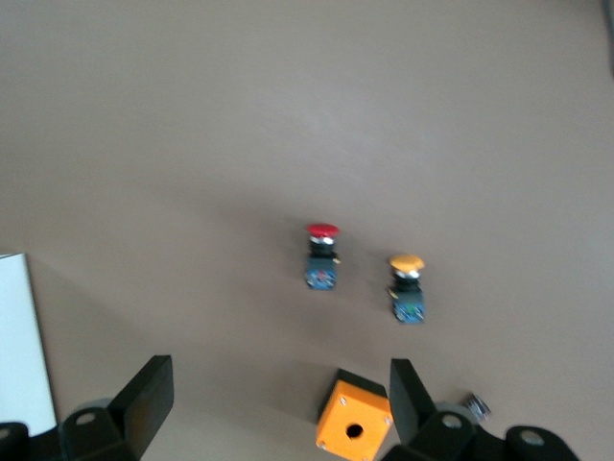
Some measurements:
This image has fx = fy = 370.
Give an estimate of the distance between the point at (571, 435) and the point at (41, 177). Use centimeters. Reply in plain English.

The point at (41, 177) lies at a distance from the point at (571, 435) of about 79.5 centimetres.

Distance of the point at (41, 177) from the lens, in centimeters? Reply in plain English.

The distance from the camera to the point at (41, 177) is 48.0 centimetres.

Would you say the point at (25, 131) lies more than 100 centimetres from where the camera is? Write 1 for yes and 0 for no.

0

